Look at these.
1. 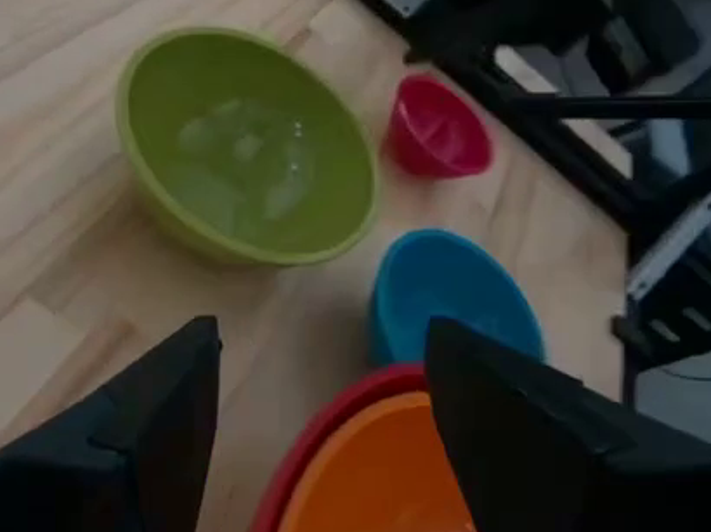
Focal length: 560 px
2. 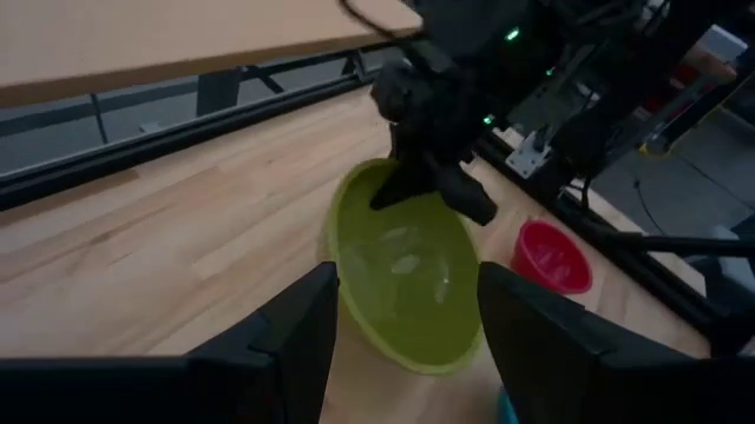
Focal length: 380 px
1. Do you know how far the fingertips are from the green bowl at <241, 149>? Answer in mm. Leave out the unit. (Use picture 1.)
355
